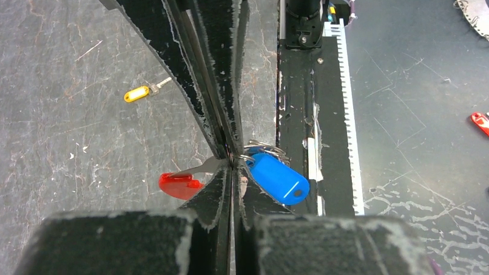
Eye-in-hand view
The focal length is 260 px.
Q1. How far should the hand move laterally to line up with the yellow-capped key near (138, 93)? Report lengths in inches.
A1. left 7.0 inches

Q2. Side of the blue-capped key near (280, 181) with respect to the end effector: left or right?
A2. right

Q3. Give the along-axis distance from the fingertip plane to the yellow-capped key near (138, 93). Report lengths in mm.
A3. around 283 millimeters

